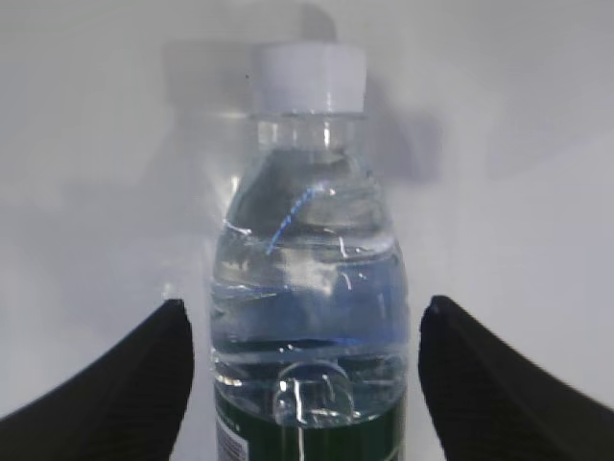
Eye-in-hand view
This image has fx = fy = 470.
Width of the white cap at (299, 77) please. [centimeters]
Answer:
2 centimeters
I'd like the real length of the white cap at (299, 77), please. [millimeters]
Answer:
38 millimeters
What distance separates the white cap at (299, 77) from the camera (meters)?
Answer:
0.16 meters
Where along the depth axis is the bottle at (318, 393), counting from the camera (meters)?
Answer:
0.13 meters
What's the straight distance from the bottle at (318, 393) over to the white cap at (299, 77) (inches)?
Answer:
4 inches
